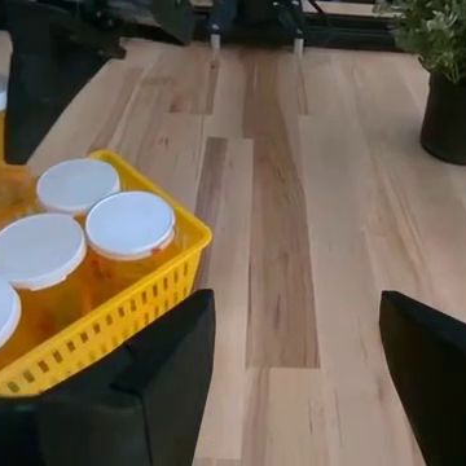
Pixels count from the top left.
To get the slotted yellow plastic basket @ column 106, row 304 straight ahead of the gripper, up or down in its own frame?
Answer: down
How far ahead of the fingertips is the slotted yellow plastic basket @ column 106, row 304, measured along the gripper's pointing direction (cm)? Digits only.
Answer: 7.9
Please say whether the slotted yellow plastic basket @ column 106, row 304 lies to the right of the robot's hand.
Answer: no
